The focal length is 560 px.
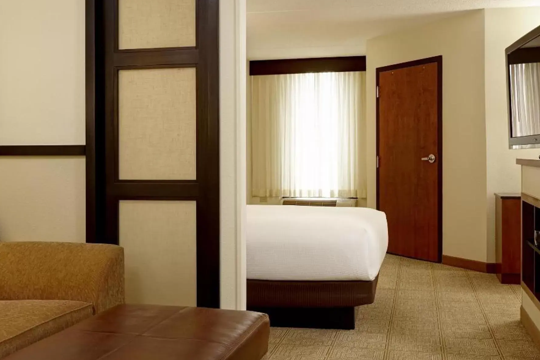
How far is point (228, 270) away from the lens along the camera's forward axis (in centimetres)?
261

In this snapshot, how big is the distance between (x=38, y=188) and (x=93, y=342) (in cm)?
146

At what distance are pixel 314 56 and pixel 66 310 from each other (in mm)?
6038

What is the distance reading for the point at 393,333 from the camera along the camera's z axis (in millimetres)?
3338

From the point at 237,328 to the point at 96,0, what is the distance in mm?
1796

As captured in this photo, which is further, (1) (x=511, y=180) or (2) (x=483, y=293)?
(1) (x=511, y=180)

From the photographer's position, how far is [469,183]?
532 cm

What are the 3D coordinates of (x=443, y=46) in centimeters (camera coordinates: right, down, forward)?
(174, -134, 558)

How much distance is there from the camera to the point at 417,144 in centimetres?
589

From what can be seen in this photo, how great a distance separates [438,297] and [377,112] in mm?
2791

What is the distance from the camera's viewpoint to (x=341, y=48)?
7.07 meters

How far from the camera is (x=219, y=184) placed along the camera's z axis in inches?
103

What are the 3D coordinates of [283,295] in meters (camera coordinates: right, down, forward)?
(0.08, 0.69, 3.35)

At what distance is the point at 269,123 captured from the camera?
25.8ft

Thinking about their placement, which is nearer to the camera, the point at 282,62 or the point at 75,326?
the point at 75,326

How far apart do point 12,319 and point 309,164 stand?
5.99 m

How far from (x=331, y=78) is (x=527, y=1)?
3.11 m

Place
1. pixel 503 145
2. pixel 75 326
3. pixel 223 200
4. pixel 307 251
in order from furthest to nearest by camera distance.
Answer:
pixel 503 145 → pixel 307 251 → pixel 223 200 → pixel 75 326

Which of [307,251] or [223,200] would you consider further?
[307,251]

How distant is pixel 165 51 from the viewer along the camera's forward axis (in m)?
2.67

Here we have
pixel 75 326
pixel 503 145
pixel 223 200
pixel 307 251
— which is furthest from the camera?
pixel 503 145

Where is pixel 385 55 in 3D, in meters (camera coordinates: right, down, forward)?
(1.31, -1.41, 6.34)

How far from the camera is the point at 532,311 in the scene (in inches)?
125
